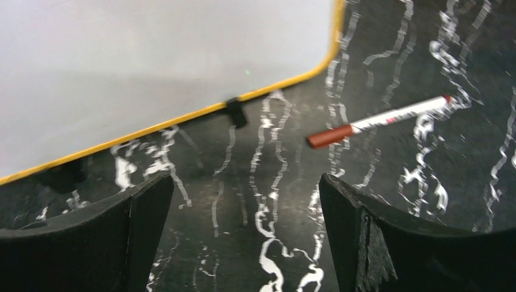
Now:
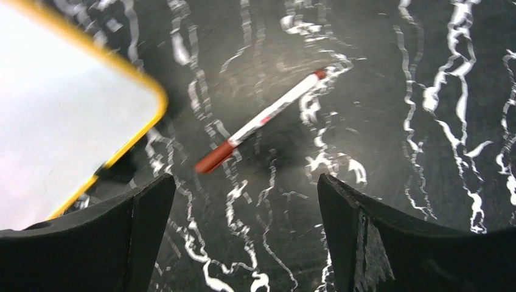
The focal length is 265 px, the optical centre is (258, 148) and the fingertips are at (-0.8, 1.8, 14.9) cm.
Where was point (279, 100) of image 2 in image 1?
[405, 108]
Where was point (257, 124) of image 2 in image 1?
[381, 121]
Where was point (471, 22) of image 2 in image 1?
out of view
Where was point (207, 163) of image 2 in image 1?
[321, 139]
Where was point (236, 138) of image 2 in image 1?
[359, 126]
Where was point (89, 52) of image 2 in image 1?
out of view
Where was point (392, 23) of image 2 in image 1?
[512, 84]
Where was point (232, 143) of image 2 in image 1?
[353, 130]
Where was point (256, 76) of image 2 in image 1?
[391, 80]
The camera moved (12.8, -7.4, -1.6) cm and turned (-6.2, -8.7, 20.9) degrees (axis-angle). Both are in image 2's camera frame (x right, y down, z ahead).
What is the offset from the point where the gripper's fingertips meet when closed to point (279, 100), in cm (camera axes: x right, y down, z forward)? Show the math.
Match in image 1: (405, 108)
Lens distortion: small
Without the rotation = (405, 108) rotated by (6.2, 8.7, -20.9) degrees = (435, 8)
Parallax in x = 435 - 279 = 156 px
Pixels from centre = 435 - 258 = 177 px
Depth = (focal length * move right - pixels from centre * move ahead) / parallax = (265 * 12.8 - 177 * (-1.6)) / 156 = (3392 - (-283.2)) / 156 = 3675.2 / 156 = 23.6 cm
Right of the camera = (x - centre x) * depth / focal length = (279 - 258) * 23.6 / 265 = 1.9 cm
Down from the camera = (y - centre y) * depth / focal length = (100 - 148) * 23.6 / 265 = -4.3 cm
Offset = (right, down, depth) - fingertips = (1.9, -4.3, 23.6) - (-0.8, 1.8, 14.9) = (2.7, -6.1, 8.7) cm
Would closing now pinch that exact spot? no
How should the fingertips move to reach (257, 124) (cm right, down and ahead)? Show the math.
Match in image 1: (381, 121)
Lens distortion: small
Without the rotation = (381, 121) rotated by (6.2, 8.7, -20.9) degrees = (411, 33)
Parallax in x = 411 - 257 = 154 px
Pixels from centre = 411 - 258 = 153 px
Depth = (focal length * move right - pixels from centre * move ahead) / parallax = (265 * 12.8 - 153 * (-1.6)) / 154 = (3392 - (-244.8)) / 154 = 3636.8 / 154 = 23.6 cm
Right of the camera = (x - centre x) * depth / focal length = (257 - 258) * 23.6 / 265 = -0.1 cm
Down from the camera = (y - centre y) * depth / focal length = (124 - 148) * 23.6 / 265 = -2.1 cm
Offset = (right, down, depth) - fingertips = (-0.1, -2.1, 23.6) - (-0.8, 1.8, 14.9) = (0.7, -3.9, 8.7) cm
Would closing now pinch that exact spot? no
